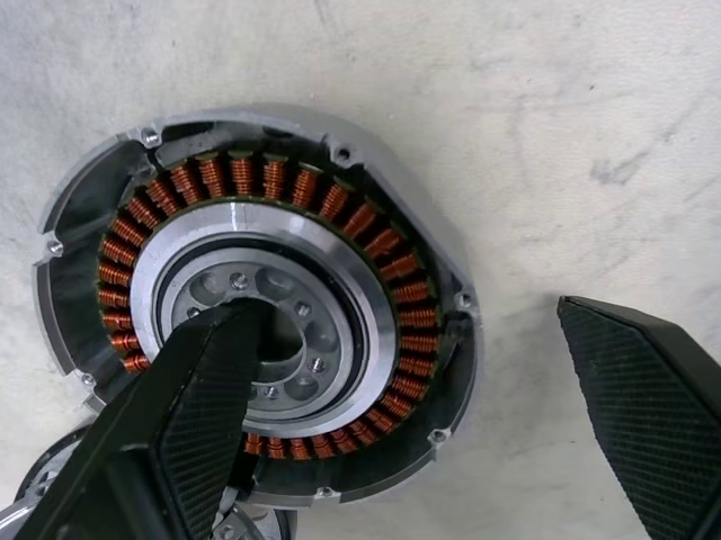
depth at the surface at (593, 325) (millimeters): 85
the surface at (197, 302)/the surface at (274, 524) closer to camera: surface at (197, 302)
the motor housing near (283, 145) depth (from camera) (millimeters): 82
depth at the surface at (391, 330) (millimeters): 87
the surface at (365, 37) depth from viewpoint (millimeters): 81
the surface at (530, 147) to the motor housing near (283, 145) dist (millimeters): 47
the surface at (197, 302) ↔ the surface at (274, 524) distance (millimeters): 63
